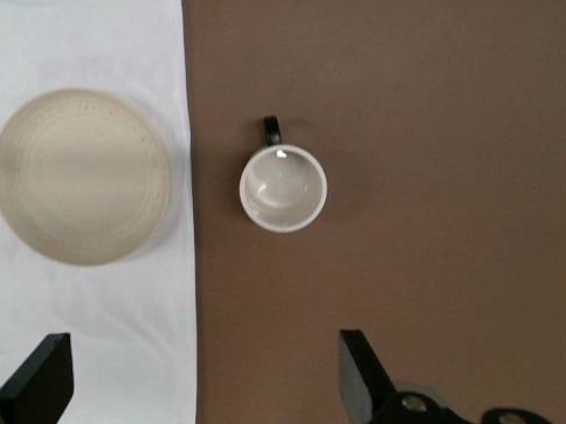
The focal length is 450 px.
Would the cup at (283, 179) remain out ahead of the end effector after it moves 8 inches forward?
Yes
what in-plane offset gets the end effector aligned with the cup at (283, 179) in the wrist cam view
2.9 inches right; 0.3 inches up
